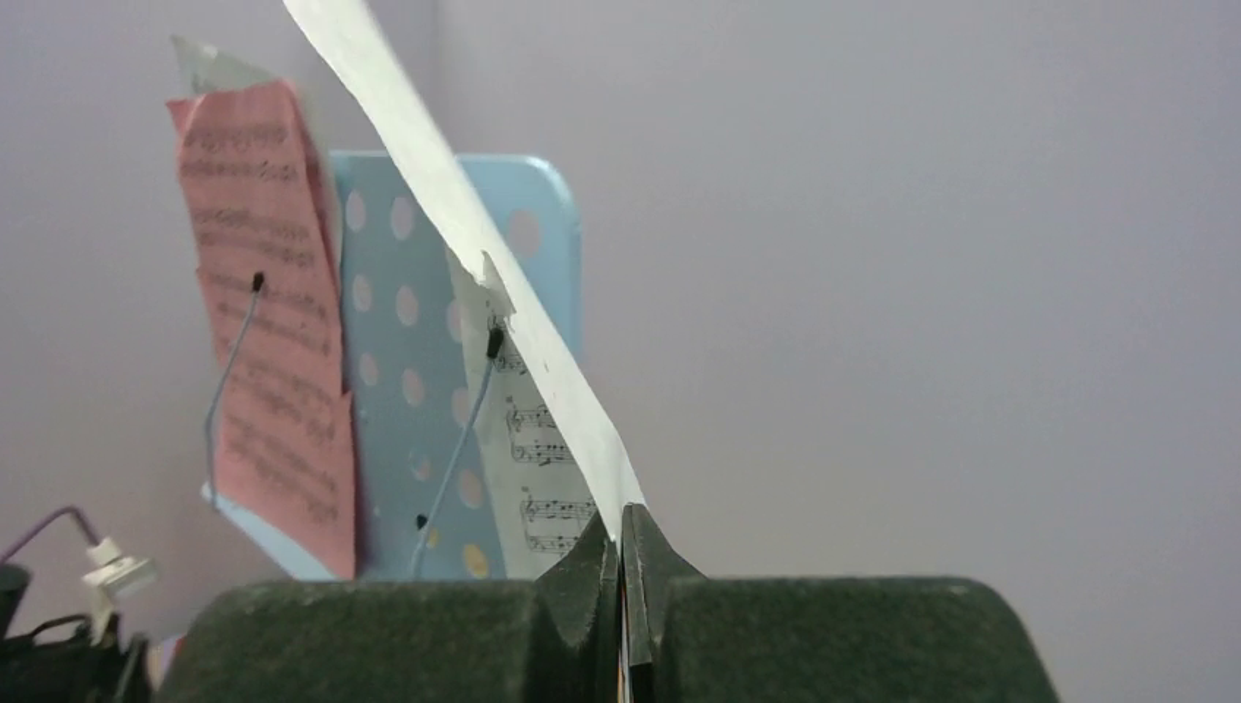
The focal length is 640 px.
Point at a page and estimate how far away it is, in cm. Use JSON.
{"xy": [243, 160], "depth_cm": 38.9}
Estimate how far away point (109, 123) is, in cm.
67.8
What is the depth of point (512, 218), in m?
0.248
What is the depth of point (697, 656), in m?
0.044
